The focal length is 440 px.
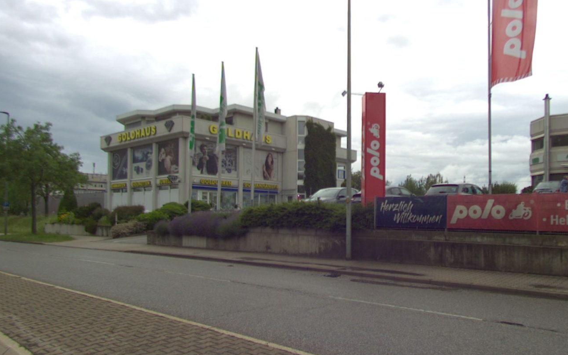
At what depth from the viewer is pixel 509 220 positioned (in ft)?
36.8

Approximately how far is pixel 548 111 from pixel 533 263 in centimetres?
2563

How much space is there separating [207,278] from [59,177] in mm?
29446

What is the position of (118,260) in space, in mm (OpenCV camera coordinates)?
(-6144, 3034, 16948)

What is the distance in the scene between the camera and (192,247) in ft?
70.0

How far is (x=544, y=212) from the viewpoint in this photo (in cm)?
1060

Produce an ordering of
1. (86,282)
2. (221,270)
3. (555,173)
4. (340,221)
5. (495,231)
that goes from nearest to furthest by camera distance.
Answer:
(86,282) → (495,231) → (221,270) → (340,221) → (555,173)

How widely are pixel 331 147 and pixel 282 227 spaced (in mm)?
36631

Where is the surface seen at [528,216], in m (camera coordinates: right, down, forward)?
(6.34, 0.97, 10.88)

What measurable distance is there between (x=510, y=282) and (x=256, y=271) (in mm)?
6670

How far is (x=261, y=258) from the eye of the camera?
15.8m

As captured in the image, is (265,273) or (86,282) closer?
(86,282)

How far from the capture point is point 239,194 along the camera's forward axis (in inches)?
1837

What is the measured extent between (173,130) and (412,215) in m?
33.4

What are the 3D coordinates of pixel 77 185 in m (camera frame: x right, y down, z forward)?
(-17.52, 0.73, 39.62)

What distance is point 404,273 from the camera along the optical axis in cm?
1312

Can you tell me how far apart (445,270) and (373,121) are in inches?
235

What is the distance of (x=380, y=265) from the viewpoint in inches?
526

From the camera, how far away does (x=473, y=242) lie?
11.7 m

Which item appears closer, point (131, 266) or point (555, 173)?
point (131, 266)

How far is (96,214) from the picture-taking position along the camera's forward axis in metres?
43.4

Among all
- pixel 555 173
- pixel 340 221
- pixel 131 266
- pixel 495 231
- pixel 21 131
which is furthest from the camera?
pixel 21 131

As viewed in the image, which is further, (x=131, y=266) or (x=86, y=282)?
(x=131, y=266)
